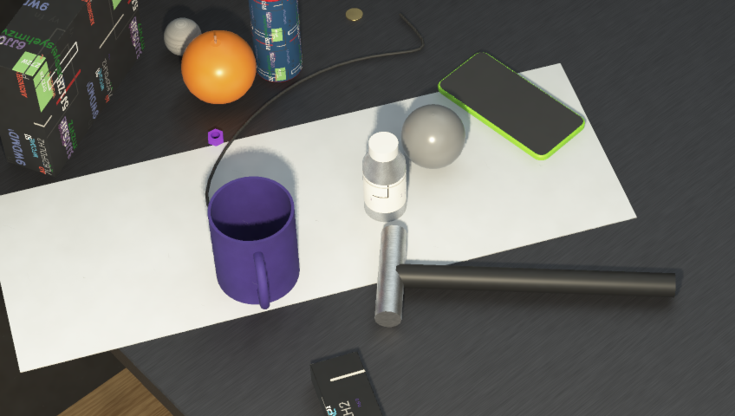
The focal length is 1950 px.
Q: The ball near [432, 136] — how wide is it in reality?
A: about 0.2 feet
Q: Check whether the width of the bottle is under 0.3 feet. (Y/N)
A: Y
